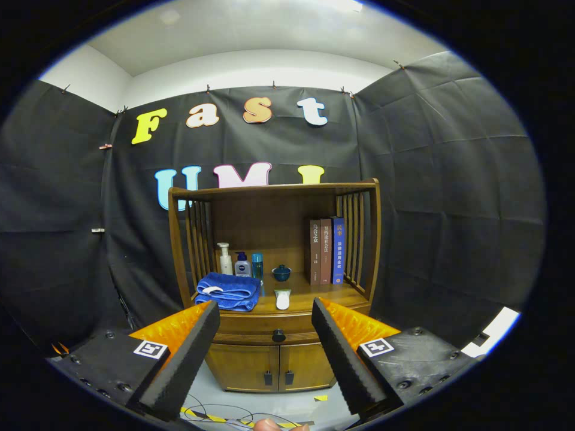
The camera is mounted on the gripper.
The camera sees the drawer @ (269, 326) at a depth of 17.9in.
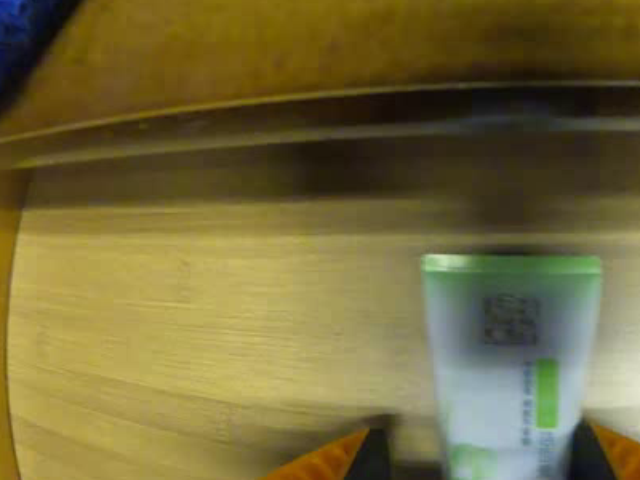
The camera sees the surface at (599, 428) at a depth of 5.0in.
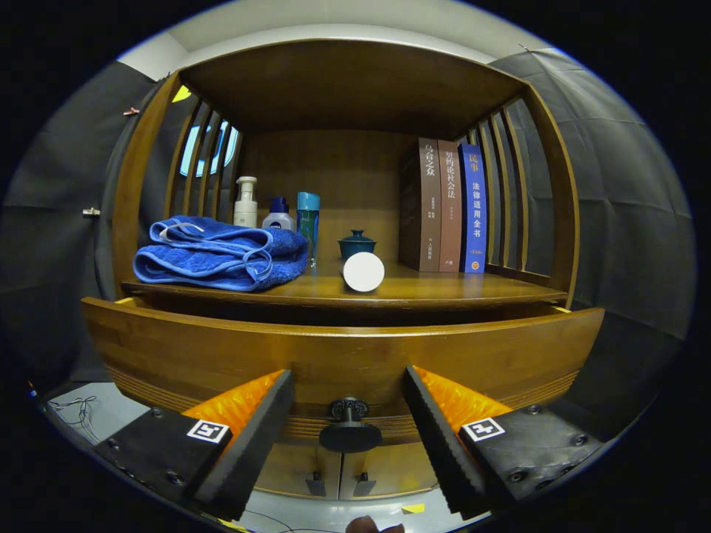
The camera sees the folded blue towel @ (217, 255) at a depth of 7.9in.
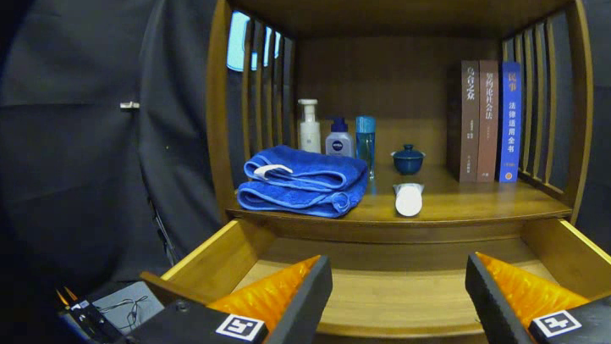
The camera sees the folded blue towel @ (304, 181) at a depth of 15.9in.
